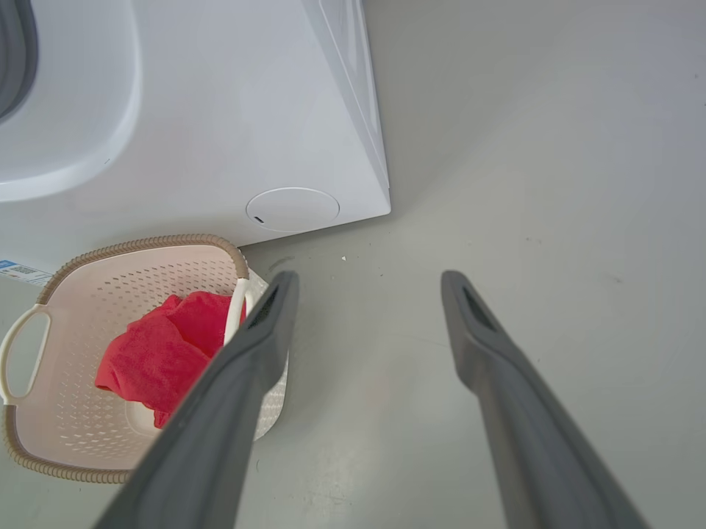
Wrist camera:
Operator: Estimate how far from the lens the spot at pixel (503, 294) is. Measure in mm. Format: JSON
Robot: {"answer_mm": 440}
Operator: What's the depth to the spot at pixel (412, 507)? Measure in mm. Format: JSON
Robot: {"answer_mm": 389}
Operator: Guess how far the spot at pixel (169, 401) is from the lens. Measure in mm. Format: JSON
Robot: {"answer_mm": 413}
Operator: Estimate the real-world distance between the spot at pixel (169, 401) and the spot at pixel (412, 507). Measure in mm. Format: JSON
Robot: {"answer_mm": 296}
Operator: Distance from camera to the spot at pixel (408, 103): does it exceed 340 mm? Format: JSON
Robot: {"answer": true}
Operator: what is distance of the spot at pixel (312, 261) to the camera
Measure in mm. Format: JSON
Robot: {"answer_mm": 538}
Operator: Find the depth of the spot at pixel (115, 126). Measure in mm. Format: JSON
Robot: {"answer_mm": 327}
